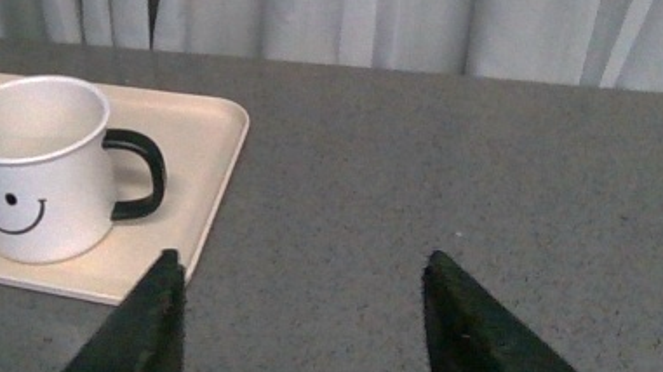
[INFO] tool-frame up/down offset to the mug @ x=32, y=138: 17 cm down
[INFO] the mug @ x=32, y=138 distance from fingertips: 39 cm
